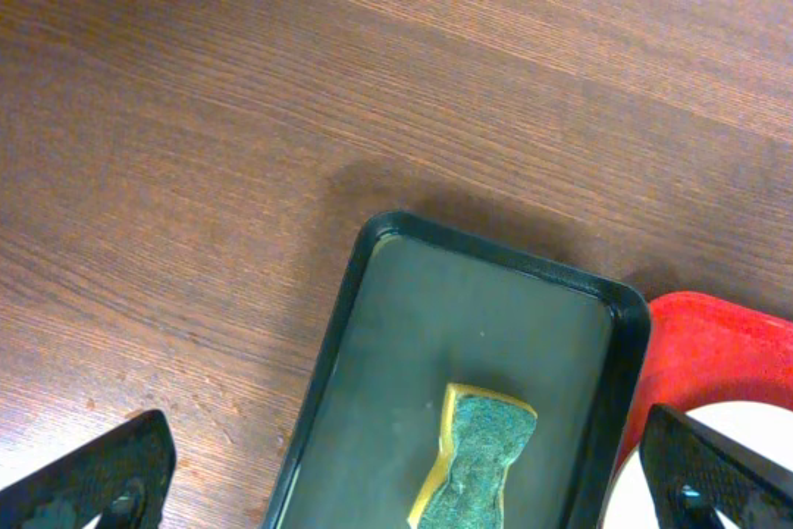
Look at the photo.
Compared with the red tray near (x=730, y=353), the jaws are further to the left in the image.
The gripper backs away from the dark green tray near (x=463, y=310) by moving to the left.
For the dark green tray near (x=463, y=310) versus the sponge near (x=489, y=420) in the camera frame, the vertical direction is up.
